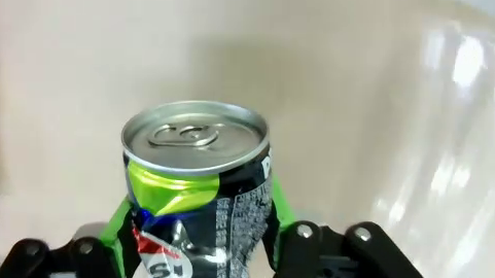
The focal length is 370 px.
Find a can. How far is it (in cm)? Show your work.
Pixel: (197, 157)
Edges: (132, 211), (270, 204)
Size in pixels = √((270 - 132)² + (211 - 204)²) = 138 px
Real size ≈ 4.3 cm
Depth = focal length · real size / size in pixels = 370 · 4.3 / 138 = 11.5 cm
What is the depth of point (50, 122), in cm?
19.2
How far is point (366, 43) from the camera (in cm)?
16.4
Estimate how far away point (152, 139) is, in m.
0.115
